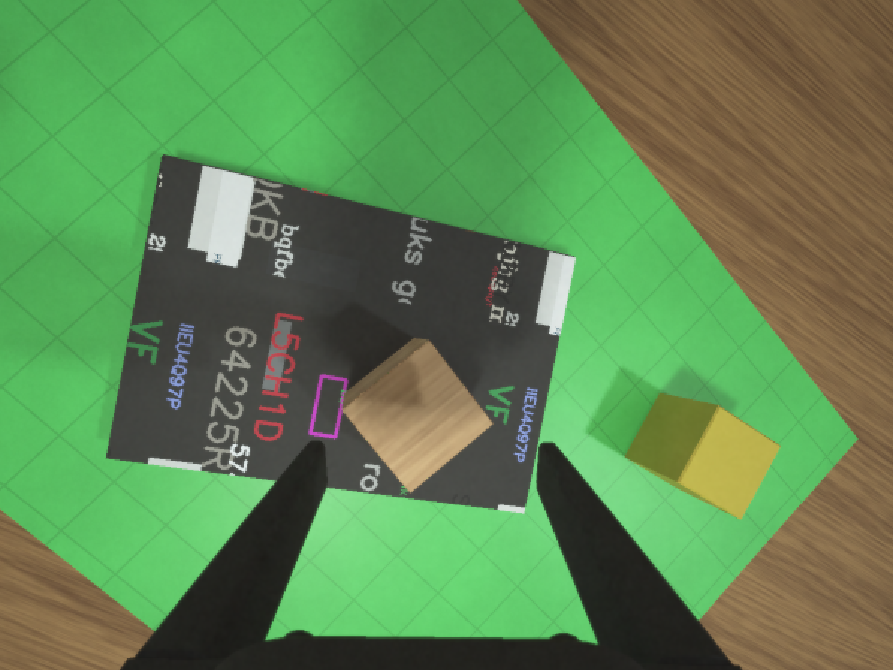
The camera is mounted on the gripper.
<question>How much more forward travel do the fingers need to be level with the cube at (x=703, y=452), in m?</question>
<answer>Approx. 0.075 meters.</answer>
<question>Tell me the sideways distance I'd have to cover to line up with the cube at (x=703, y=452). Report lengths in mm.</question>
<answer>Close to 134 millimeters to the right.</answer>
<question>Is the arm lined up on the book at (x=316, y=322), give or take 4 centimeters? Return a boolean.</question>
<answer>false</answer>
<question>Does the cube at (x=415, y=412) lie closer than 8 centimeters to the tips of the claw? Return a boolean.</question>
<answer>true</answer>
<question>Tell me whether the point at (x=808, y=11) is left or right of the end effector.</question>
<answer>Right!</answer>
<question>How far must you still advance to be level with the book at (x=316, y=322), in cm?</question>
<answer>8.4 centimeters forward.</answer>
